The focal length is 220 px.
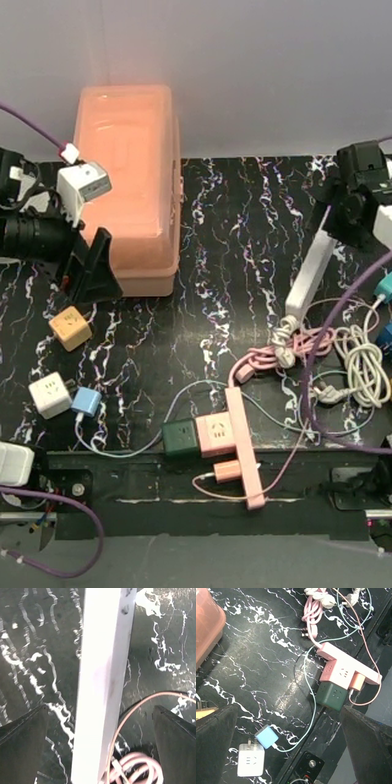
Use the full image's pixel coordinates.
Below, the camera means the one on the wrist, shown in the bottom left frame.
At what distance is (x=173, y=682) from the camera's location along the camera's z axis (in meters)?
0.271

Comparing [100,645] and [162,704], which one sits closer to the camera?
[100,645]

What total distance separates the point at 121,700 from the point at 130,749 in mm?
79

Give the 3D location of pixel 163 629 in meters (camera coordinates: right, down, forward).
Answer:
(0.078, -0.067, 0.255)

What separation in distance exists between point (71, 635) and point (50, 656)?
0.041 m

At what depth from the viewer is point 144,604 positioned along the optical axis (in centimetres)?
25.1

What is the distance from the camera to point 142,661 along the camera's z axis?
0.271m

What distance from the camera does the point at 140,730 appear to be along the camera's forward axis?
11.80 inches

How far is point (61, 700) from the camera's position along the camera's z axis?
0.309 meters

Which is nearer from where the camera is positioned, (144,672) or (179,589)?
(179,589)

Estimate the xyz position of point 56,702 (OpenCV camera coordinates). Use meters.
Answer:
(-0.059, 0.023, 0.312)

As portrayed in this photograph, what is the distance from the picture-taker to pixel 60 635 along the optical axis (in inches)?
11.10

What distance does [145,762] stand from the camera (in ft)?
1.020

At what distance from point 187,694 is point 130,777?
0.141 metres

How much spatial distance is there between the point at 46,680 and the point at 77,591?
0.124 m

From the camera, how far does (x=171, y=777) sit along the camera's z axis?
0.110m

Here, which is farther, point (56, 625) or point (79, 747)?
point (56, 625)
